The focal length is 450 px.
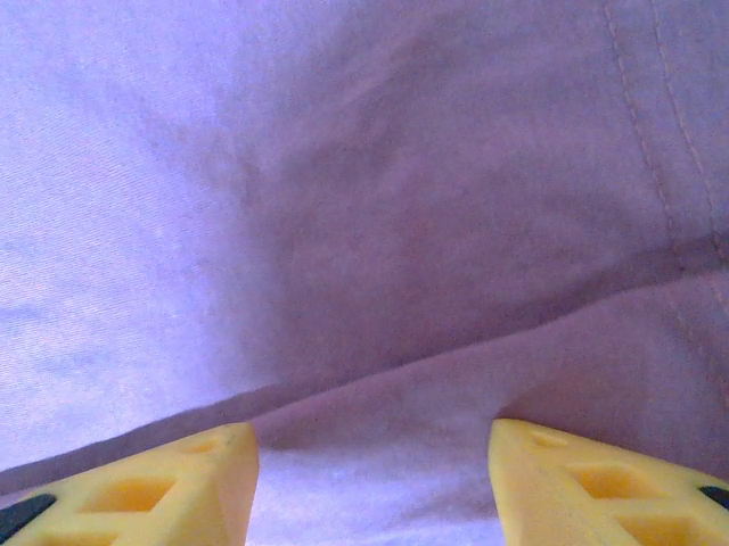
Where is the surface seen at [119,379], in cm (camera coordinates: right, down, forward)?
(-6.8, 2.9, 12.1)

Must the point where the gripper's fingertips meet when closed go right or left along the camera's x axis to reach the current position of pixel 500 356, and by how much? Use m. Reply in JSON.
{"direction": "right", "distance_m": 0.027}

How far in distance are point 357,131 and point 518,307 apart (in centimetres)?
4.9

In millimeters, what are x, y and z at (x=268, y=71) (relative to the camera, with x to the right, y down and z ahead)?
(-21, -43, 94)

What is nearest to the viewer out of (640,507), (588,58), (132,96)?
(640,507)

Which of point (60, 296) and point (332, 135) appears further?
point (60, 296)

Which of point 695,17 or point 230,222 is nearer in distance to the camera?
point 695,17

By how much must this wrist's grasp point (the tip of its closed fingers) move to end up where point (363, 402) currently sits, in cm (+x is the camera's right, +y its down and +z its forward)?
(-0.2, -0.6, 1.0)

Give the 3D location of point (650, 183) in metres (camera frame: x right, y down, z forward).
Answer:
(0.052, -0.016, 0.080)

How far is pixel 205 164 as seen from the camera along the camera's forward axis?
102 millimetres

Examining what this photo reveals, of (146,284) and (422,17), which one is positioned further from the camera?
(146,284)

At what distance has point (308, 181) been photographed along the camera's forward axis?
97mm

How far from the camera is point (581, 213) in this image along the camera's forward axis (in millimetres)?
84

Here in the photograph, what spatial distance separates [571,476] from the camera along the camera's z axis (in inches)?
2.70

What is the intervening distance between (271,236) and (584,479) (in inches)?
3.03

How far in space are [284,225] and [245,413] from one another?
0.163ft

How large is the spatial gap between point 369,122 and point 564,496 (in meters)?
0.074

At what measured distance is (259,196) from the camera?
0.100 metres

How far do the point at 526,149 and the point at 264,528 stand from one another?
109mm

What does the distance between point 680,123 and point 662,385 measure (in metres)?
0.049

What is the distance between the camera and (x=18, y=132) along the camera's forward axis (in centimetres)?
11.3

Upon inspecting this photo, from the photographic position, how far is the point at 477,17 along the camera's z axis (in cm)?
8.2

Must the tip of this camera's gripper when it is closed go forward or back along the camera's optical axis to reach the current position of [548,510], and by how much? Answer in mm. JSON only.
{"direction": "back", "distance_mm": 28}

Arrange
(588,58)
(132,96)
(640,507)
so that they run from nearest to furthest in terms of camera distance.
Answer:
(640,507) → (588,58) → (132,96)

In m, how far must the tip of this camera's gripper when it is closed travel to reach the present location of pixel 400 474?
0.018

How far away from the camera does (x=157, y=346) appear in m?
0.116

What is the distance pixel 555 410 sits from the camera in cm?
9.3
